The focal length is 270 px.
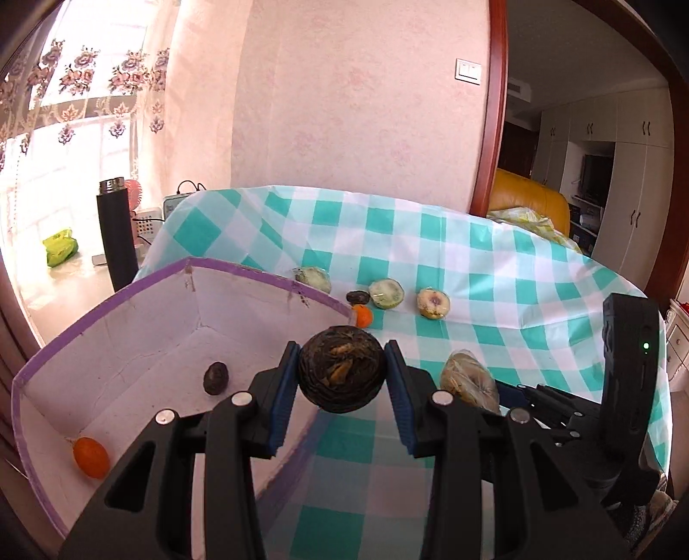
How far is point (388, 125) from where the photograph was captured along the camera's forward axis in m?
0.782

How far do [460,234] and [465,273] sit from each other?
0.083 metres

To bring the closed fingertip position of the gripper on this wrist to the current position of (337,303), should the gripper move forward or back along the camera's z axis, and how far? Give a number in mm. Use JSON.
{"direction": "forward", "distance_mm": 131}

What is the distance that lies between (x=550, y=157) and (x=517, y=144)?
36.91 inches

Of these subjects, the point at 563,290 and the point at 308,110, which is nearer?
the point at 563,290

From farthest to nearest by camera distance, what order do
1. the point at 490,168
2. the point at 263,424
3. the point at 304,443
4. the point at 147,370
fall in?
1. the point at 490,168
2. the point at 147,370
3. the point at 304,443
4. the point at 263,424

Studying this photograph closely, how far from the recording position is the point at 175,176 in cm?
80.2

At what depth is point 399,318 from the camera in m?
0.450

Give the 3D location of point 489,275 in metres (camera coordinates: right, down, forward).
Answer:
(0.299, -0.015, 0.489)

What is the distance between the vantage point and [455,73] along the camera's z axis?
629mm

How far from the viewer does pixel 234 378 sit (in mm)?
294

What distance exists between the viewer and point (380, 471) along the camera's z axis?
0.214m

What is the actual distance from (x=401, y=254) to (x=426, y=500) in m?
0.427

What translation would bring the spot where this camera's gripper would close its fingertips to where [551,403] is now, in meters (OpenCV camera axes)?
(0.153, 0.054, 0.005)

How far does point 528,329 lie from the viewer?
1.410 ft

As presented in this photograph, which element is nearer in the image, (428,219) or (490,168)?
(428,219)

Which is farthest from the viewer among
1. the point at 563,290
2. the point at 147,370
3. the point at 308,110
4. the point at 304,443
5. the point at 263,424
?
the point at 308,110

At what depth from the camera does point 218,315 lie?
344 millimetres

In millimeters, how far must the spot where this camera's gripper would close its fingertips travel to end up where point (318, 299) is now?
150

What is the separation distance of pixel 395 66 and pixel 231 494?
1.027 metres

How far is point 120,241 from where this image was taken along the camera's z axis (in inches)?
13.07

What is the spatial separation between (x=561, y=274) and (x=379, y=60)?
866 millimetres

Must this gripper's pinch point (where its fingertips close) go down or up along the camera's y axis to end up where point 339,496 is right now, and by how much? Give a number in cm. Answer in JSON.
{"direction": "down", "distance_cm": 16.1}

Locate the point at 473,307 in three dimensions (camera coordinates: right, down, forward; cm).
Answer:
(25.3, 4.8, 47.6)

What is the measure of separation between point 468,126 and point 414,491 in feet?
3.147

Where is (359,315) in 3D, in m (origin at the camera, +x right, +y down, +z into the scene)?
(0.024, 0.048, 0.402)

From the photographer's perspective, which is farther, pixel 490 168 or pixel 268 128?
pixel 268 128
